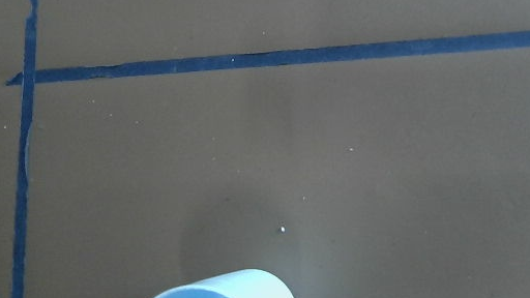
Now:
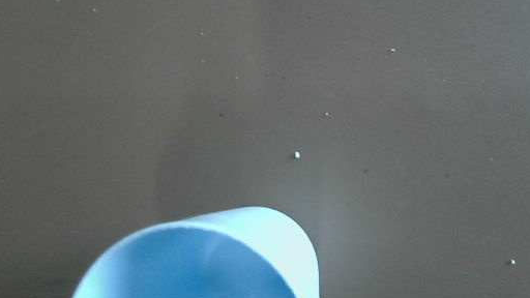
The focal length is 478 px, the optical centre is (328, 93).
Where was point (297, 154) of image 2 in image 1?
[282, 228]
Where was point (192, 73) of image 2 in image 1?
[206, 168]
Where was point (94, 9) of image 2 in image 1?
[136, 122]
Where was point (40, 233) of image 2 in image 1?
[96, 289]
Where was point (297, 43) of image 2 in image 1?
[281, 145]
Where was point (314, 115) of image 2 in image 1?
[294, 199]
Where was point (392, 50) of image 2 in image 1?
[351, 149]
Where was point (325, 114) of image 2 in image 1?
[302, 198]
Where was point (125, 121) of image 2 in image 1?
[158, 204]
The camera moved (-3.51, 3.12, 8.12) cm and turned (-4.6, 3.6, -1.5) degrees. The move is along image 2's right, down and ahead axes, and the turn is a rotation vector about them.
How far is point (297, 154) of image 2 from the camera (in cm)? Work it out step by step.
In image 1: (282, 228)
Lens distortion: small
Without the rotation = (282, 228) rotated by (4.6, -3.6, 1.5) degrees = (250, 187)
Parallax in x = 250 - 297 = -47 px
Pixels from centre = 250 - 328 = -78 px
Depth = (focal length · move right - pixels from centre · move ahead) / parallax = (478 · (-3.51) - (-78) · 8.12) / (-47) = (-1677.78 - (-633.36)) / (-47) = -1044.42 / (-47) = 22.2 cm
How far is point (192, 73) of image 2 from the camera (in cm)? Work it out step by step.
In image 1: (206, 168)
Lens distortion: small
Without the rotation = (206, 168) rotated by (4.6, -3.6, 1.5) degrees = (173, 126)
Parallax in y = 126 - 73 = 53 px
Pixels from centre = 126 - 93 = 33 px
Depth = (focal length · move down - pixels from centre · move ahead) / parallax = (478 · 3.12 - 33 · 8.12) / 53 = (1491.36 - 267.96) / 53 = 1223.4 / 53 = 23.1 cm
